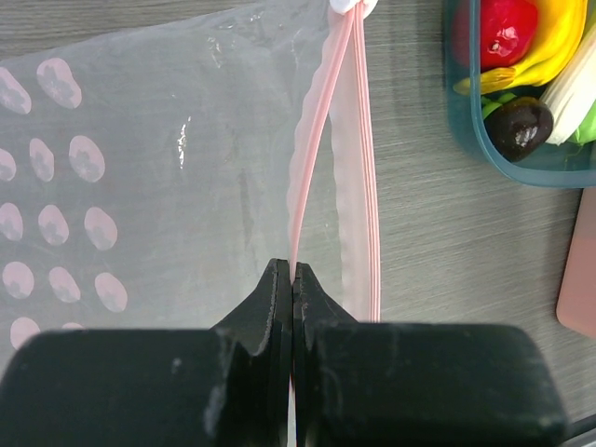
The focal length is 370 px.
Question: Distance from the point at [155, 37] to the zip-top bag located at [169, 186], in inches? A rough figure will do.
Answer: 5

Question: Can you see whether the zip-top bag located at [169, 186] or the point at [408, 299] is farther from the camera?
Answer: point at [408, 299]

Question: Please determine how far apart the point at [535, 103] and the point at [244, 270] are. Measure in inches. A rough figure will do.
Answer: 13

